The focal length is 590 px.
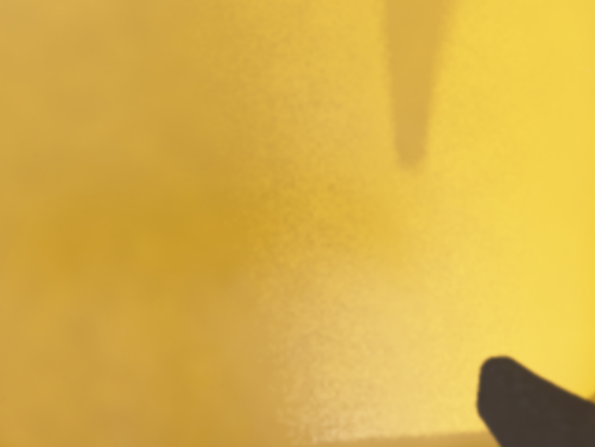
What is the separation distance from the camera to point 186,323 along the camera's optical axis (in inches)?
6.10

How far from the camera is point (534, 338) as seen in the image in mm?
170

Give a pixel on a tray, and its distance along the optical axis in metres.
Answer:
[271, 128], 0.146 metres

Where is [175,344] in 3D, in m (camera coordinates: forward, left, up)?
(0.156, 0.033, -0.032)

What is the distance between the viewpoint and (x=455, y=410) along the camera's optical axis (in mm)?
172

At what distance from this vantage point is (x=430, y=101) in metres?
0.150

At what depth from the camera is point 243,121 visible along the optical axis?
145 mm

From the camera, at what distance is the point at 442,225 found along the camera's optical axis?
0.520ft

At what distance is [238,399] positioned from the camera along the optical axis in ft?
0.533

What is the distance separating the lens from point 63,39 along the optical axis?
13.4 cm

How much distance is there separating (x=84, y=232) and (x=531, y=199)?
0.375 ft

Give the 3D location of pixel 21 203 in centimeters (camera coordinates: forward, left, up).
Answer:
(14.1, 6.9, 0.5)
